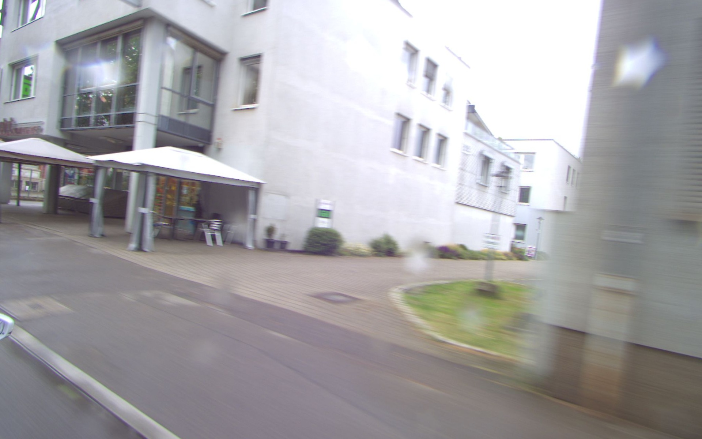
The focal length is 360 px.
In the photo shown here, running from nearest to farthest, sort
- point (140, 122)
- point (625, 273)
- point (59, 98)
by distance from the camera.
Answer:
point (625, 273), point (140, 122), point (59, 98)

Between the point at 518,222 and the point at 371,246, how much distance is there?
25700 mm

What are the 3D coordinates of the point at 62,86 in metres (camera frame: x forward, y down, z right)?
(14.43, -5.48, -11.61)

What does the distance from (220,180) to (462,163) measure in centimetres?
1572

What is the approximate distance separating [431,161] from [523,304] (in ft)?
39.8

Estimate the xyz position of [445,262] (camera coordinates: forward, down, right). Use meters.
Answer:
(17.37, 1.54, 4.45)

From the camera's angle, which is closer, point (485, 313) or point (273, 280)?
point (485, 313)

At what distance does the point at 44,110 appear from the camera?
14428mm

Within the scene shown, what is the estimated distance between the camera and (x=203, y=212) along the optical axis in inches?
516

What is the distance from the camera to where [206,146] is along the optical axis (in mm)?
13609

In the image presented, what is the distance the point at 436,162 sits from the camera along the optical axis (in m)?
22.0

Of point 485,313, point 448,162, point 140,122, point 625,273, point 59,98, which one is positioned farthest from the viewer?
point 448,162

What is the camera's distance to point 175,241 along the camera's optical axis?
1084 centimetres

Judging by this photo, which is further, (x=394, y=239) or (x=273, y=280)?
(x=394, y=239)

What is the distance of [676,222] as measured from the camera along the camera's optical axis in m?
2.97

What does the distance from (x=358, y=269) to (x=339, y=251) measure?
3684mm

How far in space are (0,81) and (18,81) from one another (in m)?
0.81

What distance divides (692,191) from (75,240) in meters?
11.8

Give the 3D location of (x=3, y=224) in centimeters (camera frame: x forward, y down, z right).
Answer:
(1072, -15, -1038)

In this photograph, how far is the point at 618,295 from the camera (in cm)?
304

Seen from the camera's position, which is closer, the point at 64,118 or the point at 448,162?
the point at 64,118

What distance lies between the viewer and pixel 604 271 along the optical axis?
320 centimetres

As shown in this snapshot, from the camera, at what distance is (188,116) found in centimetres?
1262
